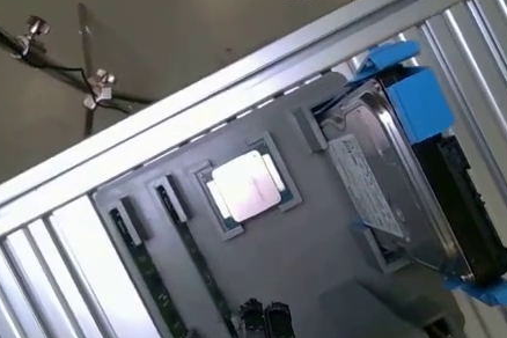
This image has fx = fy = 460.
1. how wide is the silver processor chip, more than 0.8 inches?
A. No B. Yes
B.
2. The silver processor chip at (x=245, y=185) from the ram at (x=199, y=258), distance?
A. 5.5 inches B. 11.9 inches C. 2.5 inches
C.
